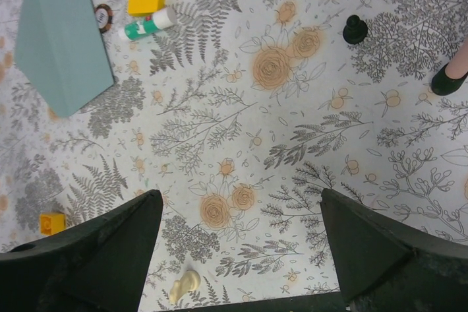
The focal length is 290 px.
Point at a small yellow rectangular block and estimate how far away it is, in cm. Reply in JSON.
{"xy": [52, 220], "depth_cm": 43.8}
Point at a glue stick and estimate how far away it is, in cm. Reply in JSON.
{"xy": [159, 21], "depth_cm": 33.3}
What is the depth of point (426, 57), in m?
0.24
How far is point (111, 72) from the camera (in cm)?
39.5
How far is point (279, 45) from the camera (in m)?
0.29
